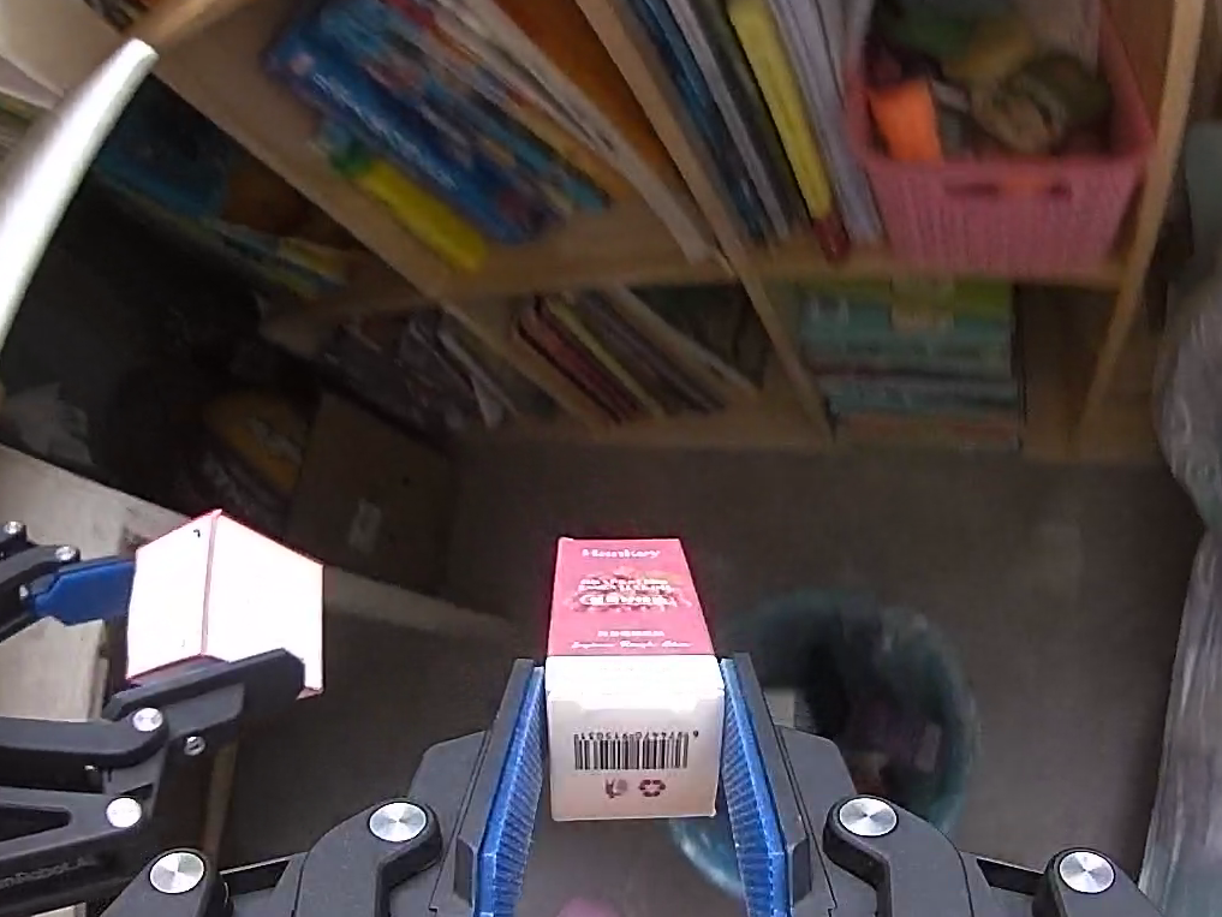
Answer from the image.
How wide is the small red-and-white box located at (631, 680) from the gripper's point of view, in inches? 1.1 inches or so.
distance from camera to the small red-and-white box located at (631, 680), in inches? I'd estimate 4.4 inches.
